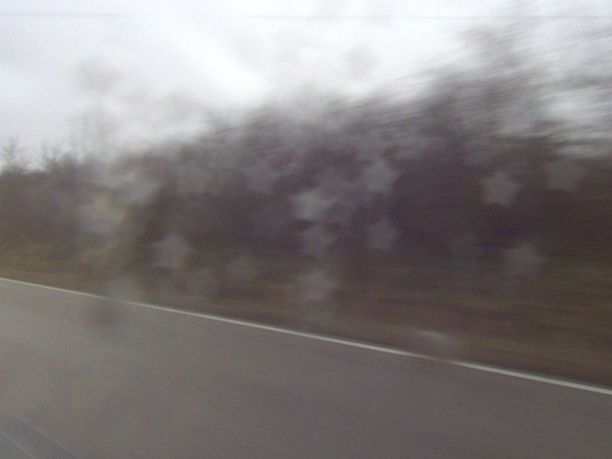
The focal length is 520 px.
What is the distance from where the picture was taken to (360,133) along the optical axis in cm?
1298

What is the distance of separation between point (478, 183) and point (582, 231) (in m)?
2.08

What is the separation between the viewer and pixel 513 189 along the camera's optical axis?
31.8ft

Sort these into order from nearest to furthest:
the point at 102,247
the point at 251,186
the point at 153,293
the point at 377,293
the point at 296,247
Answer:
the point at 377,293, the point at 153,293, the point at 296,247, the point at 251,186, the point at 102,247

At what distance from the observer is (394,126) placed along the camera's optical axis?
13.1 meters

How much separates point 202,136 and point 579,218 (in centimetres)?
1359

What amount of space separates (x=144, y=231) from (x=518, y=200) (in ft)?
50.3

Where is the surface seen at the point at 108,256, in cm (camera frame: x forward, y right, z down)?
(2107, -774, 102)

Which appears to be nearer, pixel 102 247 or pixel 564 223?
pixel 564 223

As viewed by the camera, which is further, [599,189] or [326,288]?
[326,288]

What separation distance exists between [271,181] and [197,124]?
5.18 m

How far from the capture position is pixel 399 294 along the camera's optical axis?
397 inches

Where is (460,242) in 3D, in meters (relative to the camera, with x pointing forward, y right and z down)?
(10.25, 3.13, 0.25)

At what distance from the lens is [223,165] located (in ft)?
58.4

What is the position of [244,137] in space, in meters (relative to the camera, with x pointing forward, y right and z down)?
(17.50, -2.05, -3.01)

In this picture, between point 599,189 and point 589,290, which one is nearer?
point 589,290

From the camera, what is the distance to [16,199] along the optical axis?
33457 millimetres

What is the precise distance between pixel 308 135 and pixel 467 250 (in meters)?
6.34

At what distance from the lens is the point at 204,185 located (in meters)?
20.0

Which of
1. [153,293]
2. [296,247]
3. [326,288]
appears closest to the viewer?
[326,288]

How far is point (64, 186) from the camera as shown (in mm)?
28718

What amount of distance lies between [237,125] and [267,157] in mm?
3527

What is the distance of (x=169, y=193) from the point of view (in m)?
22.1
